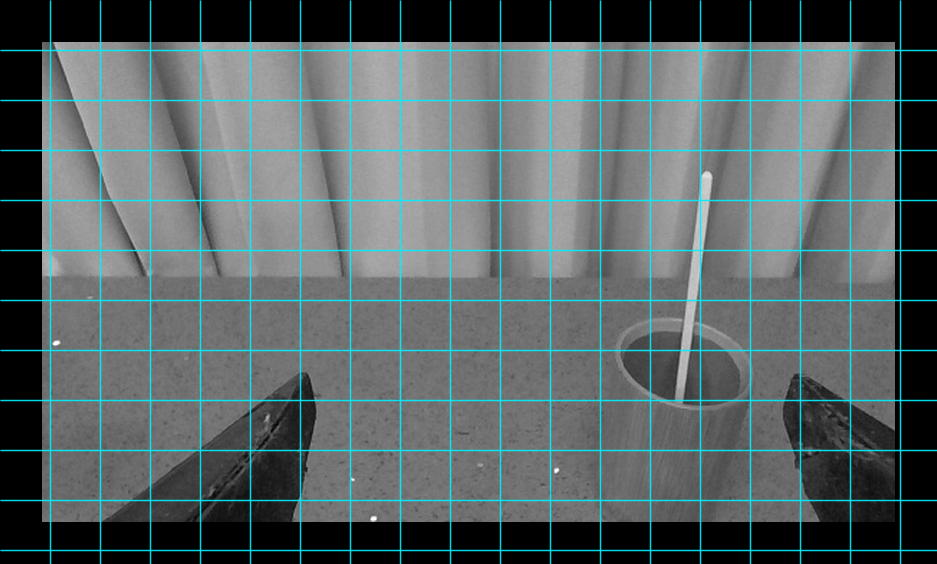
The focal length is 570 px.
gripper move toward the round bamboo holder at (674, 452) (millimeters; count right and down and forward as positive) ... [96, 188, 150]
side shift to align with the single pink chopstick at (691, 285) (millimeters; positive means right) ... 118
